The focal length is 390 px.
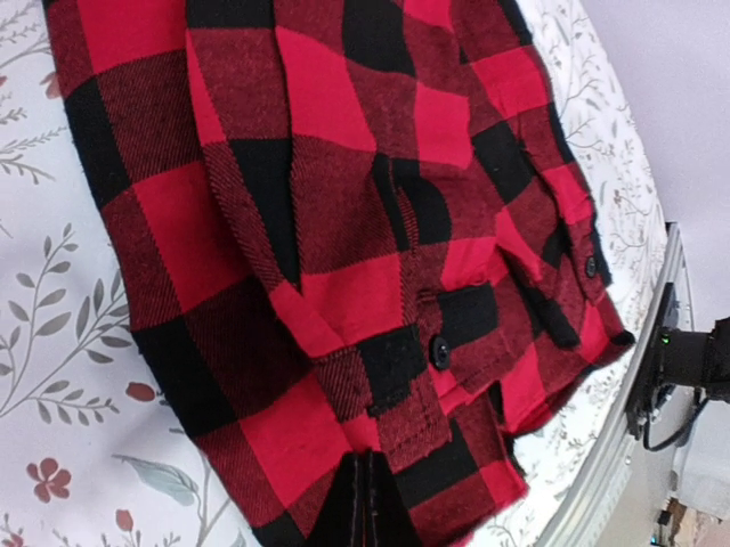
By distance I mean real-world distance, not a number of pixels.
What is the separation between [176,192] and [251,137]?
0.026m

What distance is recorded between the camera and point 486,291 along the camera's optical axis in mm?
145

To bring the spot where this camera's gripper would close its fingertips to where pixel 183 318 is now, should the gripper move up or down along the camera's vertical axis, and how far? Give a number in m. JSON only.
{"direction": "up", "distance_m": 0.038}

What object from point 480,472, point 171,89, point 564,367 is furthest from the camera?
point 564,367

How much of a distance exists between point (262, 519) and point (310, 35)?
16.1 centimetres

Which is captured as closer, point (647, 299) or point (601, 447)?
point (601, 447)

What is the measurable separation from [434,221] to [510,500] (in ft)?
0.415

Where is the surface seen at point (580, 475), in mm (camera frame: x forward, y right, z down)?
(256, 181, 172)

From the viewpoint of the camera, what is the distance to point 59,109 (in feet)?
0.300

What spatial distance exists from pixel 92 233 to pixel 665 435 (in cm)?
68.0

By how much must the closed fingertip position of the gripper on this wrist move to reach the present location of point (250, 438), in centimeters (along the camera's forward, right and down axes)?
(1.9, -3.6, 0.2)

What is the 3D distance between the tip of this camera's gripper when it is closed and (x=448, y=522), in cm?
8.1

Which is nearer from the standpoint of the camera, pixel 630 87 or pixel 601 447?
pixel 601 447

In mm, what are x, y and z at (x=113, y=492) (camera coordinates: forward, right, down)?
(96, -82, 75)

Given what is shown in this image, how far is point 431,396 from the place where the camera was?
0.109 m

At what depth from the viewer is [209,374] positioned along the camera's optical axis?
0.354 ft

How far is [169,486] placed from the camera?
107 millimetres

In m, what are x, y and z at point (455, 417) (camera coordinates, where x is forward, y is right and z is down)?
(0.144, 0.037, 0.059)

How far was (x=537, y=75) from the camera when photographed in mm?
190

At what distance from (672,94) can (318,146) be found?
0.464m

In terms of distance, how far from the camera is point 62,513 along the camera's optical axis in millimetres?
85

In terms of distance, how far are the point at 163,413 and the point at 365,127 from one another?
0.371 feet

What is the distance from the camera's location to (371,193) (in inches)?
4.47

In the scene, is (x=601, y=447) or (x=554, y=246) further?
(x=601, y=447)

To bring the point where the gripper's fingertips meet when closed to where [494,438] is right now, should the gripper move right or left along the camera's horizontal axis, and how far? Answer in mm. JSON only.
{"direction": "right", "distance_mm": 57}

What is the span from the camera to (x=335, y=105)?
11.1cm

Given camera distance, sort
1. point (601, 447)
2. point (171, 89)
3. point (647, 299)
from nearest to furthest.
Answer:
1. point (171, 89)
2. point (601, 447)
3. point (647, 299)
